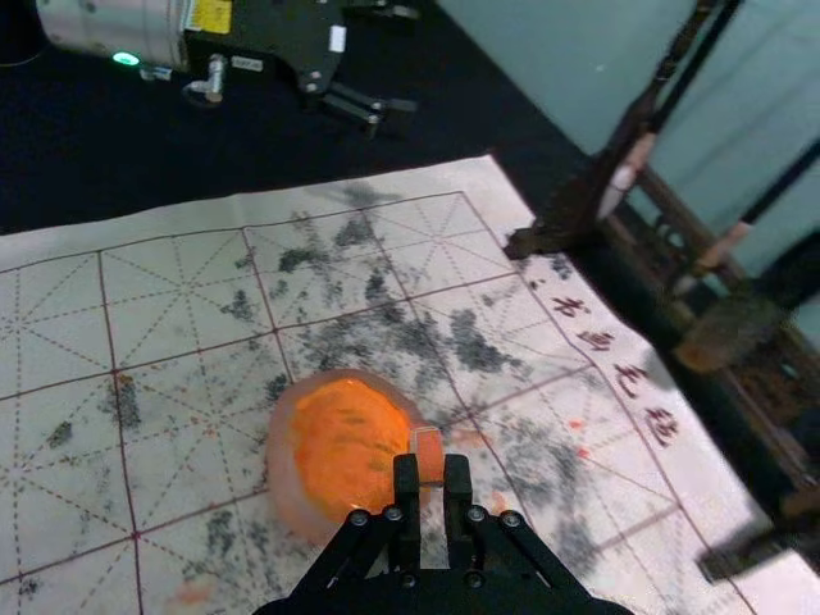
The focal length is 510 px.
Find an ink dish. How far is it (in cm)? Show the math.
Pixel: (341, 449)
Edge pixels: (268, 485), (417, 408)
Apparent span = sqrt((417 - 268)^2 + (485 - 408)^2) = 168 px
Real span: about 9.3 cm
Distance from the camera = focal length * real span / apparent span = 510 * 9.3 / 168 = 28.2 cm
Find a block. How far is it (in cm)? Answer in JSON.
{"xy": [428, 449], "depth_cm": 15.9}
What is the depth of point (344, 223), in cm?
40.9
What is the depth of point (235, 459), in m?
0.28
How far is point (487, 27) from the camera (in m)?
0.62
